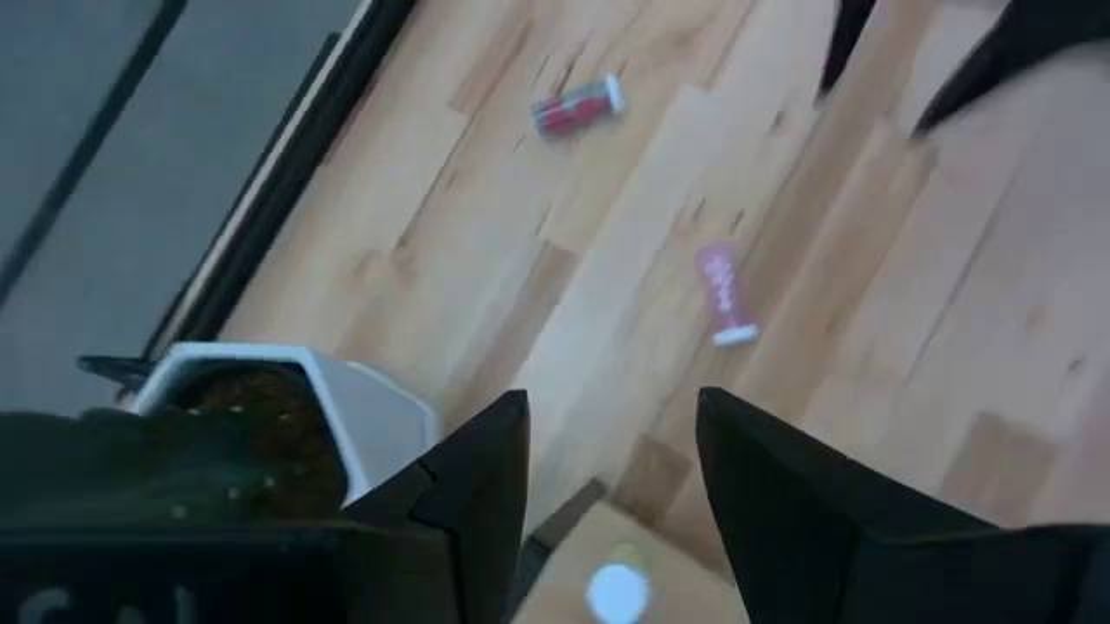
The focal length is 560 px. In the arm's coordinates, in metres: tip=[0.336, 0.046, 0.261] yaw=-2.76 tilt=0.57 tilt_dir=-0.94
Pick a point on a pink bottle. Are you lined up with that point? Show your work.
Pink bottle: pixel (734, 328)
Where the gripper would land: (643, 425)
Error right in the image ≈ 0.059 m
Error up in the image ≈ 0.058 m
Image right, in the arm's axes = (cos(yaw), sin(yaw)) = (cos(-2.76), sin(-2.76)) = (-0.928, -0.372)
Image up, in the arm's axes = (-sin(yaw), cos(yaw)) = (0.372, -0.928)
Move = error right · image right + error up · image up = 0.059 · (-0.928, -0.372) + 0.058 · (0.372, -0.928) = (-0.033, -0.076) m
New position = tip + move = (0.336, 0.046) + (-0.033, -0.076) = (0.303, -0.030) m
Distance to move = √((-0.033)² + (-0.076)²) = 0.083 m
Lined up (within 0.02 m)? 0.083 ≥ 0.02, so no
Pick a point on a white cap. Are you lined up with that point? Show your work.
White cap: pixel (618, 591)
Where the gripper would land: (643, 425)
Error right in the image ≈ -0.011 m
Error up in the image ≈ -0.076 m
Image right, in the arm's axes = (cos(yaw), sin(yaw)) = (cos(-2.76), sin(-2.76)) = (-0.928, -0.372)
Image up, in the arm's axes = (-sin(yaw), cos(yaw)) = (0.372, -0.928)
Move = error right · image right + error up · image up = -0.011 · (-0.928, -0.372) + (-0.076) · (0.372, -0.928) = (-0.018, 0.075) m
New position = tip + move = (0.336, 0.046) + (-0.018, 0.075) = (0.318, 0.121) m
Distance to move = √((-0.018)² + 0.075²) = 0.077 m
Lined up (within 0.02 m)? 0.077 ≥ 0.02, so no
